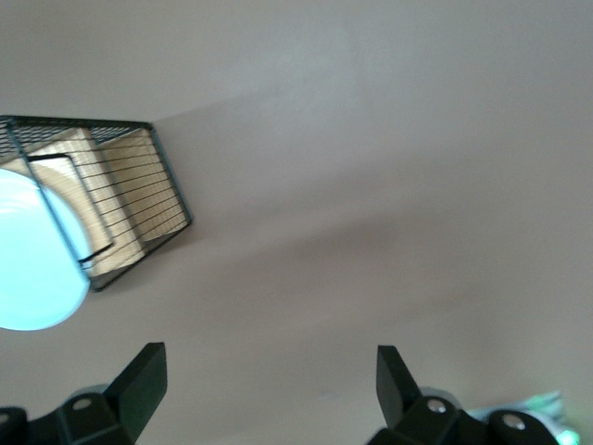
[INFO] the pale-blue plate seen at (29,269) depth estimate: 0.39 m
[INFO] the spot at pixel (489,161) depth estimate: 0.49 m
[INFO] the spot at pixel (145,77) depth estimate: 0.49 m
[INFO] the spot at pixel (251,375) depth estimate: 0.61 m
[INFO] the spot at pixel (352,211) depth estimate: 0.52 m
[INFO] the spot at pixel (569,119) depth estimate: 0.47 m
